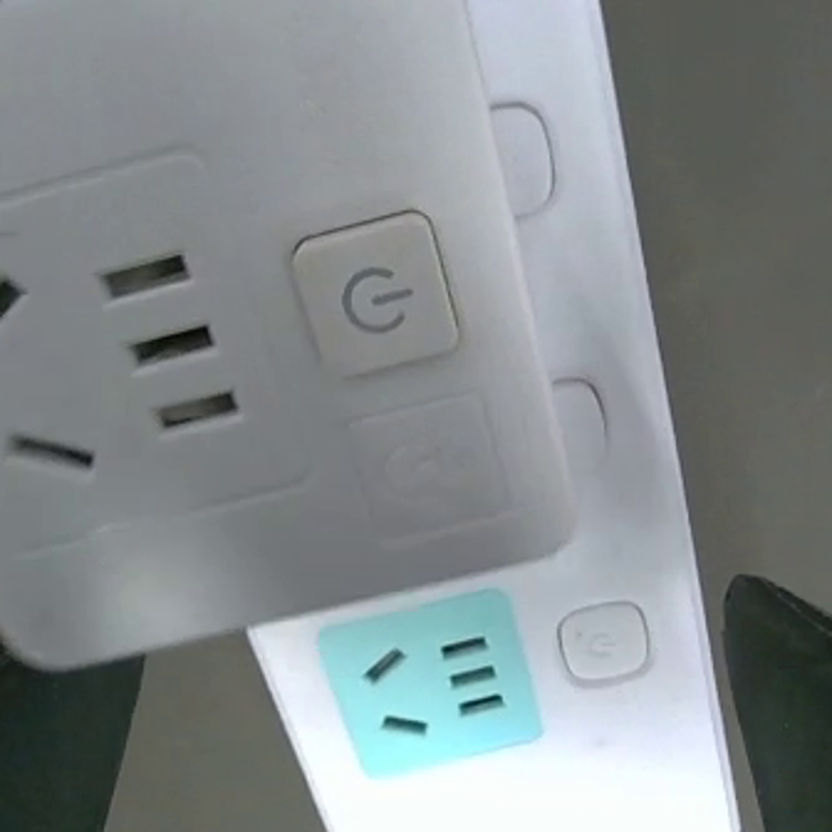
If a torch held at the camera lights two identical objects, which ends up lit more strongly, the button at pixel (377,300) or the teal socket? the button
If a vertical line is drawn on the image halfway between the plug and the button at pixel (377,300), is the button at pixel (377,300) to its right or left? right
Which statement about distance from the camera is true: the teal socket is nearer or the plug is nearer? the plug is nearer
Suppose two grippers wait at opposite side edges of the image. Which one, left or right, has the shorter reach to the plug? left
